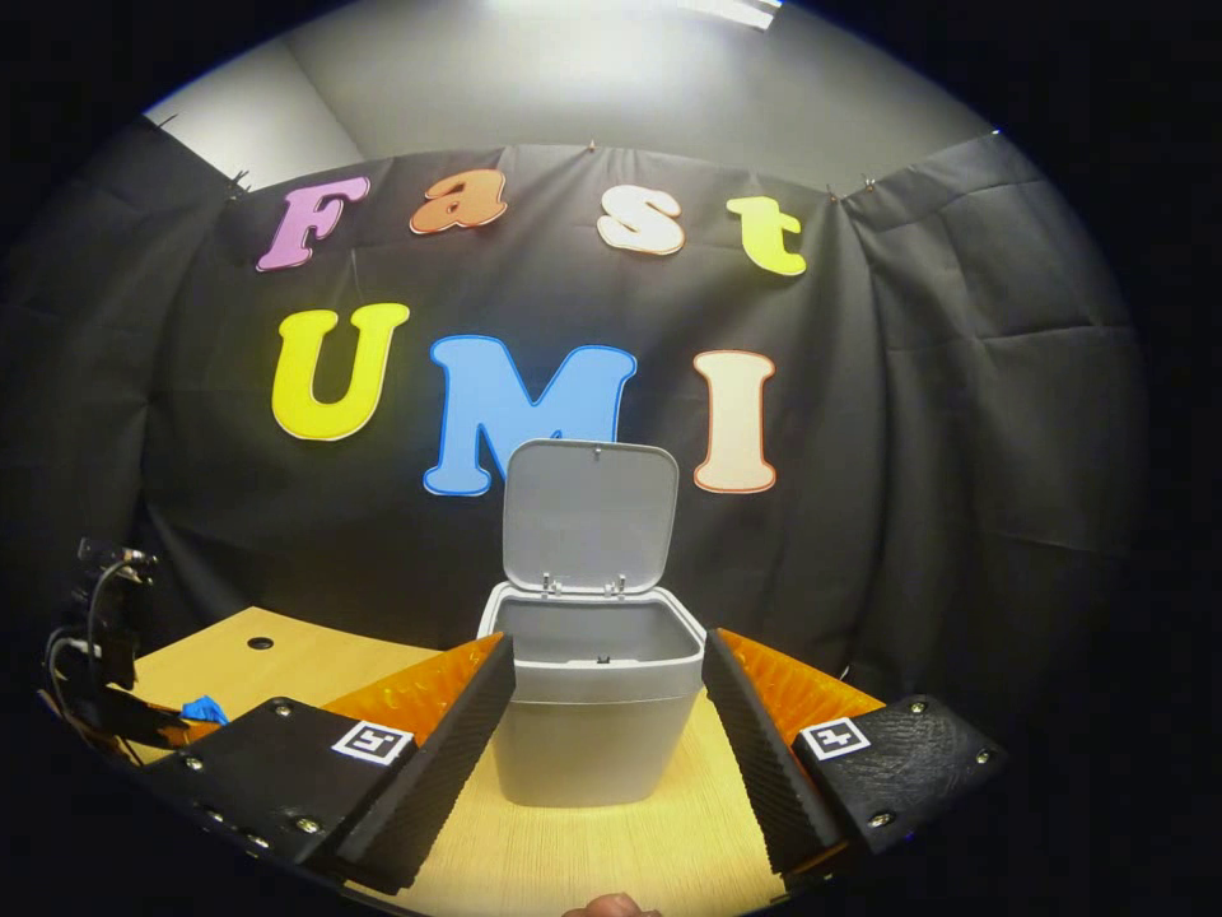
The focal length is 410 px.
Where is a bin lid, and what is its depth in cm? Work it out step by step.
Position in the image: (589, 498)
Edges: (505, 512), (672, 521)
Size in pixels = √((672 − 505)² + (521 − 512)²) = 167 px
True size ≈ 19.3 cm
Distance = focal length × true size / size in pixels = 410 × 19.3 / 167 = 47.4 cm
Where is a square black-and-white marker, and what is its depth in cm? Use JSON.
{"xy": [386, 740], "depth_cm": 5.9}
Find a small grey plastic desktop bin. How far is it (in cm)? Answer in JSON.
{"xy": [606, 632], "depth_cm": 47.0}
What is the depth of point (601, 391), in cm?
67.5
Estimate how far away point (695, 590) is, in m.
0.706
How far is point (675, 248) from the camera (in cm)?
70.6
